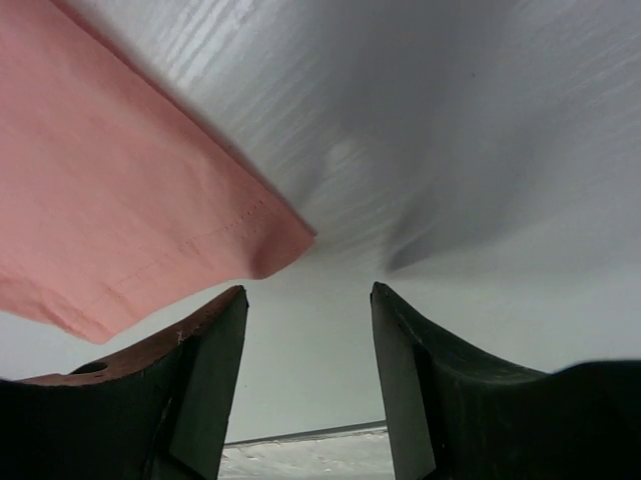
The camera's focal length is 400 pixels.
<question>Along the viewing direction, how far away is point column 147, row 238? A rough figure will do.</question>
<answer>0.16 metres</answer>
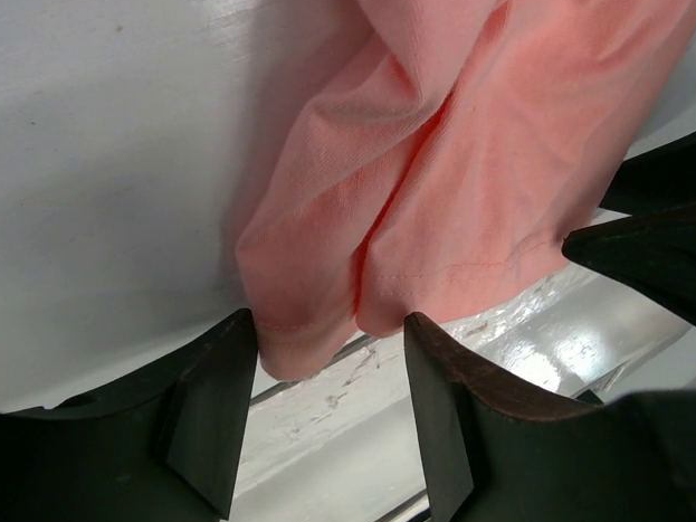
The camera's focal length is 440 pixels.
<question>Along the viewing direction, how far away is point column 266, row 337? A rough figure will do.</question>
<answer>0.14 metres</answer>
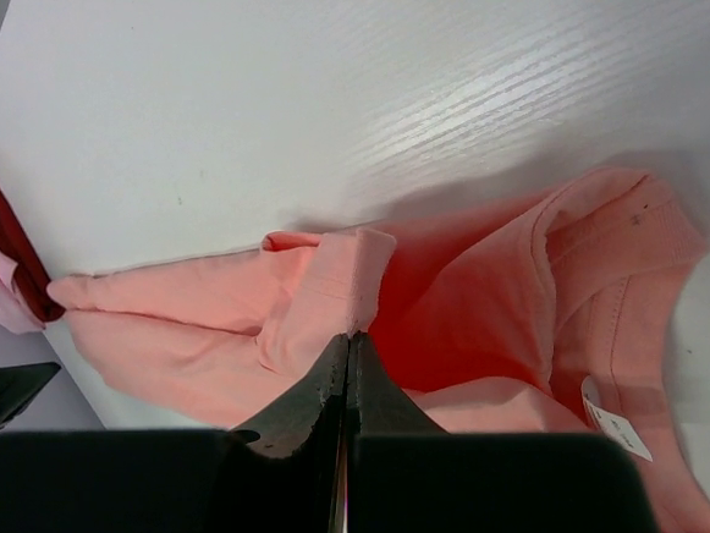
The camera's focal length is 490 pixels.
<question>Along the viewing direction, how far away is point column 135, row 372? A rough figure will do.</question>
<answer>0.53 metres</answer>
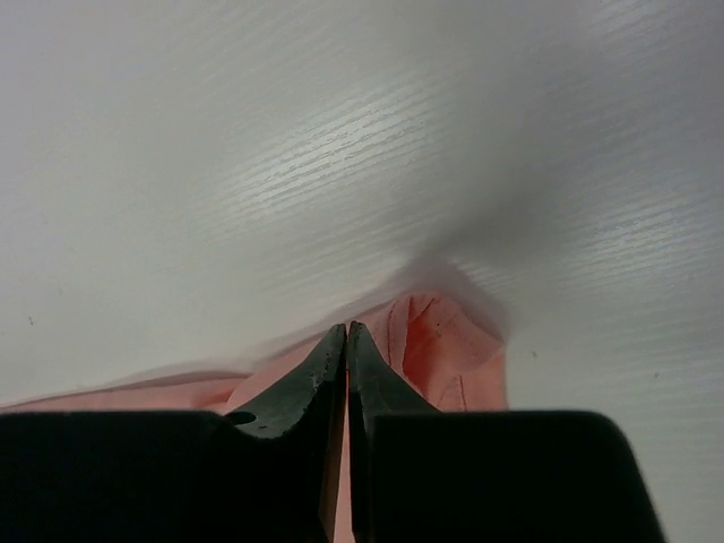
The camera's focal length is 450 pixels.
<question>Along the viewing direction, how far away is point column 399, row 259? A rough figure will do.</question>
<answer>0.17 metres</answer>
